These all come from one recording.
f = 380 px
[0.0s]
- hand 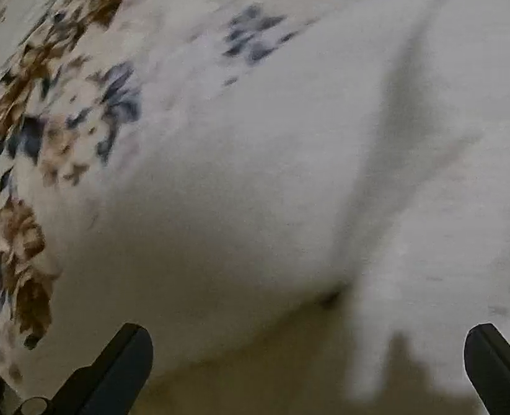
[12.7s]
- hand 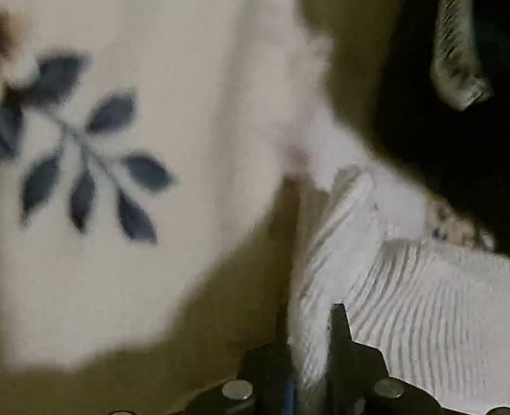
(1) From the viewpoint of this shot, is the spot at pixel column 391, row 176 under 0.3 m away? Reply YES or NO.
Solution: YES
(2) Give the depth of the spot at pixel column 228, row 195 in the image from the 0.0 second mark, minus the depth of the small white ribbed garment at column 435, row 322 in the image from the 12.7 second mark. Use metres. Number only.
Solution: 0.044
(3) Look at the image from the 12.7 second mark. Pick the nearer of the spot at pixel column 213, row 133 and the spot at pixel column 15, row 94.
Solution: spot at pixel column 15, row 94
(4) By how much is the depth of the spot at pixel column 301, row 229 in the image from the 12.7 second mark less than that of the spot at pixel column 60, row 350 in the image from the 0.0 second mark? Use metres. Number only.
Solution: 0.120
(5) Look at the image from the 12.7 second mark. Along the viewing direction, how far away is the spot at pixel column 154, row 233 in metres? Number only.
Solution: 0.141
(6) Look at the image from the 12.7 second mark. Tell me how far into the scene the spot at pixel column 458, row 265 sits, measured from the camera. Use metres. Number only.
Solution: 0.192
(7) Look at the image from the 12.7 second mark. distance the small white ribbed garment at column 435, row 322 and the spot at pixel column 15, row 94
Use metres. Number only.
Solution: 0.225
